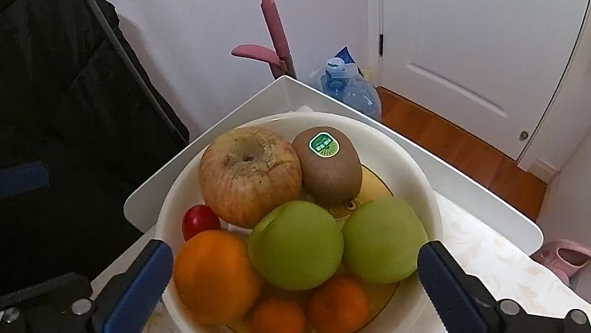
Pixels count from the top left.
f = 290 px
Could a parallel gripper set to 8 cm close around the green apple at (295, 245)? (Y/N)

Y

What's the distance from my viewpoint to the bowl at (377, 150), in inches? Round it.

9 in, roughly.

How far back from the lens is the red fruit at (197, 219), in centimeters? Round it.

Its depth is about 19 cm.

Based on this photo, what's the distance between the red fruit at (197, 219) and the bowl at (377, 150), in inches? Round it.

It's about 6 in.

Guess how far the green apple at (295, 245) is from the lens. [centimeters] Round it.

14 cm.

